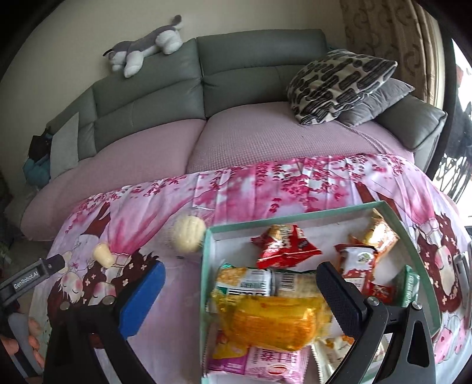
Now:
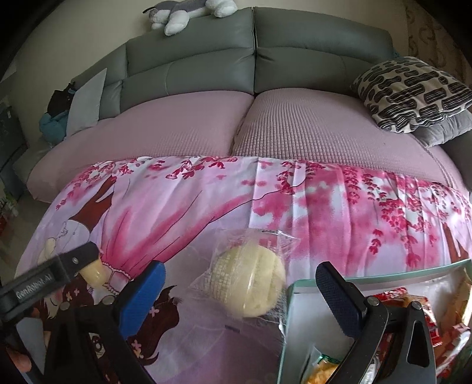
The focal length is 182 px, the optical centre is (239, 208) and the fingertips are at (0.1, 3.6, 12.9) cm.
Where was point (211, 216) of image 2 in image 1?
[171, 211]
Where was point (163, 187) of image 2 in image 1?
[142, 202]
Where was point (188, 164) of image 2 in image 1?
[156, 185]
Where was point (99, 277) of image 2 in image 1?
[109, 261]
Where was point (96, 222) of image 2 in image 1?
[102, 231]
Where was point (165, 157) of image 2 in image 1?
[141, 183]
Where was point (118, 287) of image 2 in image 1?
[122, 262]
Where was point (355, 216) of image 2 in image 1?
[259, 193]
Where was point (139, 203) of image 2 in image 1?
[129, 214]
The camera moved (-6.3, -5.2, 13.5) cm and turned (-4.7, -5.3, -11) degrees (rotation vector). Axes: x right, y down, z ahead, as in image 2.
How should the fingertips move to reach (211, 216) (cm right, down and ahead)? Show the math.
Same point in image 1: (171, 211)
Lens distortion: small
Without the rotation = (171, 211) rotated by (4.7, 5.3, 11) degrees = (191, 185)
Parallax in y = 185 − 216 = -31 px
Pixels from centre = 185 − 208 = -23 px
Depth = (focal length × move down − pixels from centre × move ahead) ÷ parallax = (182 × (-5.2) − (-23) × 13.5) ÷ (-31) = (-946.4 − (-310.5)) ÷ (-31) = -635.9 ÷ (-31) = 20.5 cm
Right of the camera = (x − centre x) × depth ÷ focal length = (211 − 239) × 20.5 ÷ 182 = -3.2 cm
Down from the camera = (y − centre y) × depth ÷ focal length = (216 − 208) × 20.5 ÷ 182 = 0.9 cm
From the fingertips = (right, down, depth) − fingertips = (-3.2, 0.9, 20.5) − (0.1, 3.6, 12.9) = (-3.3, -2.7, 7.6) cm
Between the fingers? no
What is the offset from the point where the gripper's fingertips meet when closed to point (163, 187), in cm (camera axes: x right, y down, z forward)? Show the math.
Same point in image 1: (142, 202)
Lens distortion: too large to triangulate
Depth by eye ≈ 23.9 cm
Right of the camera ≈ -10.7 cm
Down from the camera ≈ -2.9 cm
From the fingertips = (right, down, depth) − fingertips = (-10.7, -2.9, 23.9) − (0.1, 3.6, 12.9) = (-10.8, -6.5, 11.0) cm
Between the fingers? no
